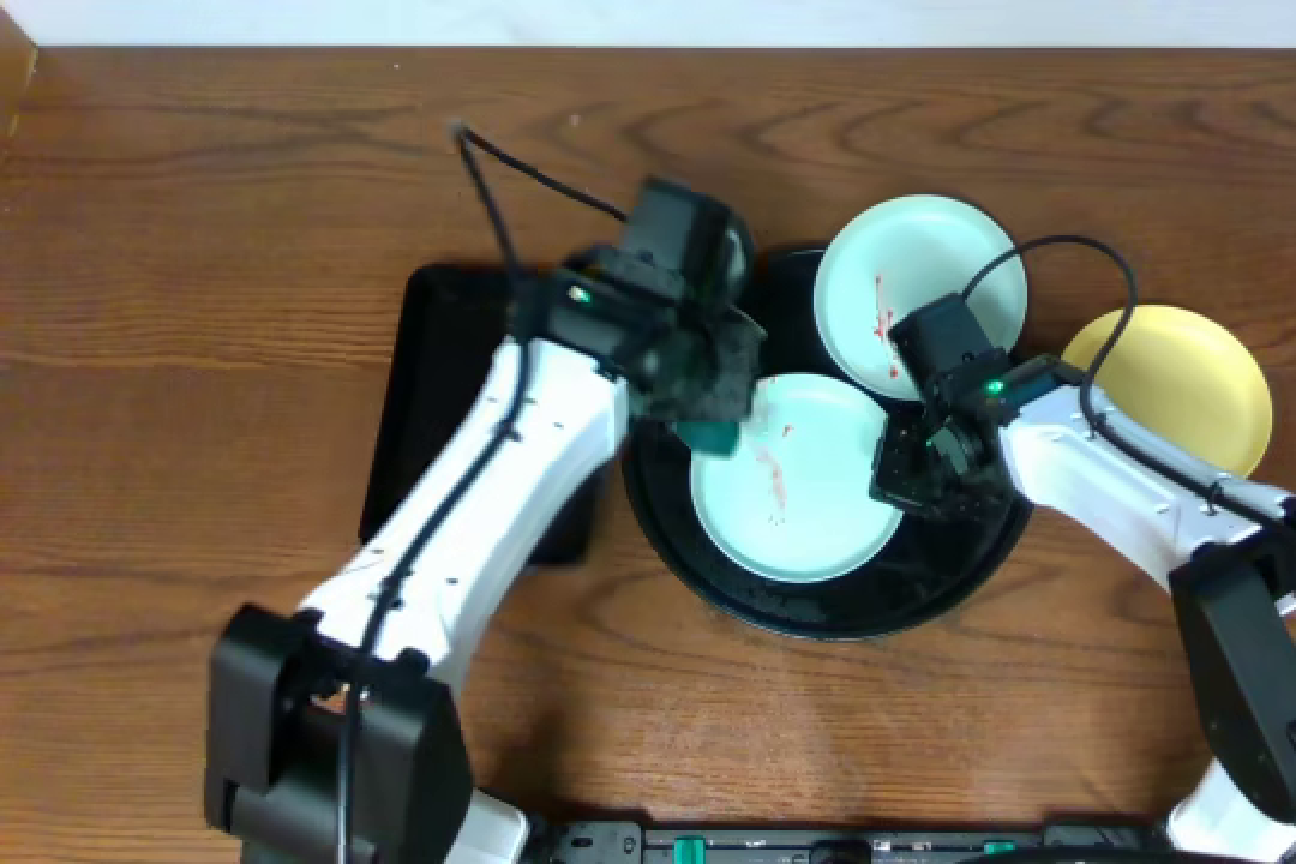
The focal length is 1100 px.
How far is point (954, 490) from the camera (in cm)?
79.1
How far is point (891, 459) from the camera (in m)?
0.825
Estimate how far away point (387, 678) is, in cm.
41.6
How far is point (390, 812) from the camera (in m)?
0.423
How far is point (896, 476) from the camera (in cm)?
82.2
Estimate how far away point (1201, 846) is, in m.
0.649
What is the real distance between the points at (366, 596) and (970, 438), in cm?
36.7
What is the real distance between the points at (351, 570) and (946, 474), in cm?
44.4
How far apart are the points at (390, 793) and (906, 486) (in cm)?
48.3
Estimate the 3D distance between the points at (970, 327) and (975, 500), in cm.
16.1
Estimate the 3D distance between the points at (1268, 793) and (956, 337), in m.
0.343
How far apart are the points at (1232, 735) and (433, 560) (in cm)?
35.8
